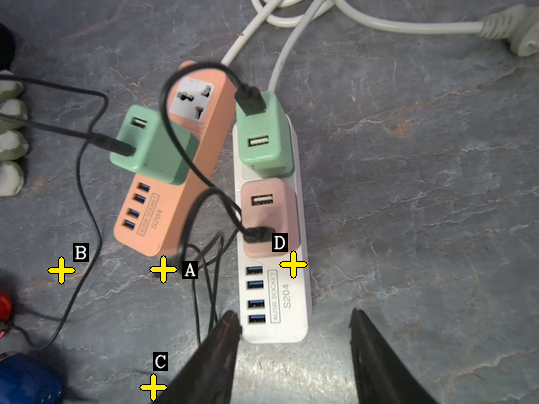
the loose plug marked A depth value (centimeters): 21.2
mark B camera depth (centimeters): 25.5
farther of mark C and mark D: mark C
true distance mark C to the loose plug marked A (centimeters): 9.6
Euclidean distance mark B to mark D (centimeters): 24.8
